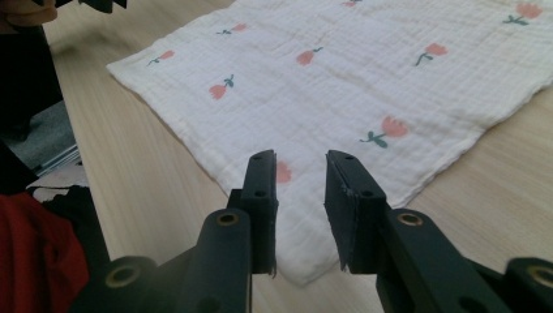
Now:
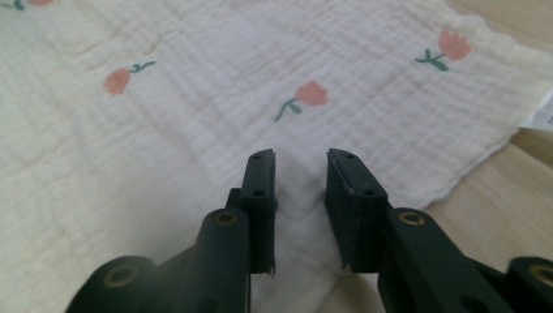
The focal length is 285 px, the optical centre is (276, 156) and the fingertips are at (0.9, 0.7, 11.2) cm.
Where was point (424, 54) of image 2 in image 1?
[508, 18]
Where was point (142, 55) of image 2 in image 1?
[314, 44]
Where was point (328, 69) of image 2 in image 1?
[441, 37]
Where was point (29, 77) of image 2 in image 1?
[248, 63]
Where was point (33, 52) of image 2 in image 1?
[245, 52]
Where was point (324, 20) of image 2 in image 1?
[429, 12]
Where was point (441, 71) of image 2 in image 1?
[522, 26]
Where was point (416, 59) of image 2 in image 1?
[503, 21]
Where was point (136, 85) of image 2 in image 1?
[318, 58]
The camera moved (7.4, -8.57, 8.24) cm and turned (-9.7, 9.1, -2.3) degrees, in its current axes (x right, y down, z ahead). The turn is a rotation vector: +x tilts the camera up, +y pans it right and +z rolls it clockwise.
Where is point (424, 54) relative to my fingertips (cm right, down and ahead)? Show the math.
Same point in image 1: (508, 18)
Lens distortion: small
With the camera's turn undone = (508, 18) rotated by (9.7, -9.1, 2.3) degrees = (464, -18)
Shift in y = -18 − 54 = -72 px
Pixels from centre = -18 − 156 = -174 px
Depth = (focal length × move down − pixels from centre × move ahead) / shift = (285 × (-8.57) − (-174) × 8.24) / (-72) = (-2442.45 − (-1433.76)) / (-72) = -1008.69 / (-72) = 14.0 cm
Right of the camera ≈ 7.4 cm
Down from the camera ≈ -5.1 cm
From the fingertips = (right, down, depth) − fingertips = (7.4, -5.1, 14.0) − (0.9, 0.7, 11.2) = (6.5, -5.8, 2.8) cm
Would closing now pinch that exact spot? no
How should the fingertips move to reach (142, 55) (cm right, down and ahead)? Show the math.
Same point in image 1: (314, 44)
Lens distortion: small
With the camera's turn undone = (314, 44) rotated by (9.7, -9.1, 2.3) degrees = (276, -14)
Shift in x = 276 − 142 = 134 px
Pixels from centre = 276 − 276 = 0 px
Depth = (focal length × move right − pixels from centre × move ahead) / shift = (285 × 7.4 − 0 × 8.24) / 134 = (2109 − 0) / 134 = 2109 / 134 = 15.7 cm
Right of the camera = (x − centre x) × depth / focal length = (142 − 276) × 15.7 / 285 = -7.4 cm
Down from the camera = (y − centre y) × depth / focal length = (55 − 156) × 15.7 / 285 = -5.6 cm
From the fingertips = (right, down, depth) − fingertips = (-7.4, -5.6, 15.7) − (0.9, 0.7, 11.2) = (-8.3, -6.3, 4.5) cm
Would closing now pinch that exact spot? no
